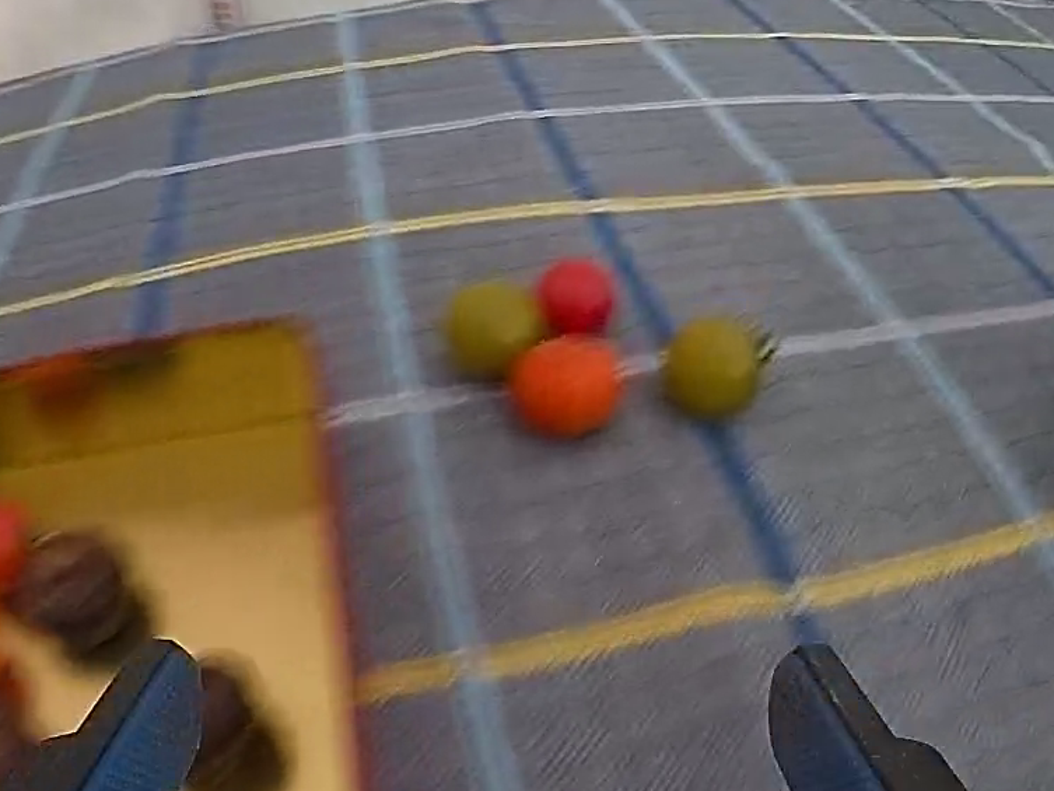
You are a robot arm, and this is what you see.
Operator: Is the width of the orange fruit near [566, 382] small enough for fingers that open to 0.016 m? Write 1 for yes and 0 for no.
Robot: 0
Operator: What is the camera-frame offset (left/right, up/down, forward/back) of the yellow-green fruit near [489, 319] relative to the orange fruit near [566, 382]?
Robot: 0.025 m left; 0.023 m up; 0.022 m forward
Operator: Is the yellow-green fruit near [489, 319] less than 0.08 m in width? Write 1 for yes and 0 for no.
Robot: 1
